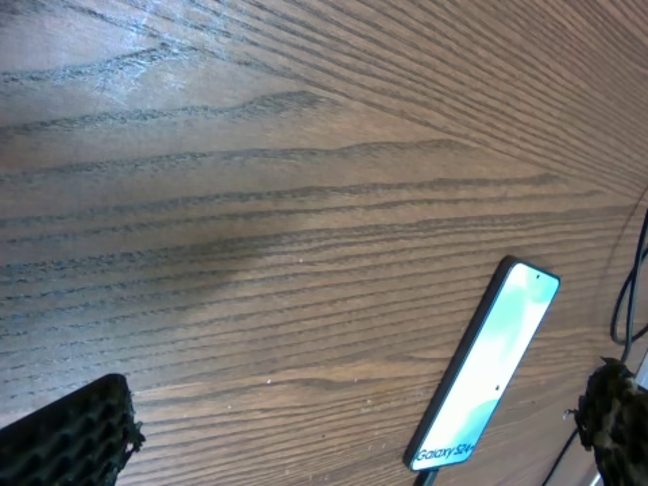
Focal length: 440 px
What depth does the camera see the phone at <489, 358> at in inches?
11.3 inches.
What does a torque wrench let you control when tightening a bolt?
How much torque is applied
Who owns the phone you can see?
I can't tell who owns the phone from the photo.
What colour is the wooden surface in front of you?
Brown
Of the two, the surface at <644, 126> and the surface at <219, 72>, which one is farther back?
The surface at <644, 126>.
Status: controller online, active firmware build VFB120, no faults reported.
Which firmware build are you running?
I'm running firmware build VFB120.
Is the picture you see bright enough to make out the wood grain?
Yes, it's bright enough
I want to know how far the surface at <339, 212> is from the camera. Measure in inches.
7.2 inches.
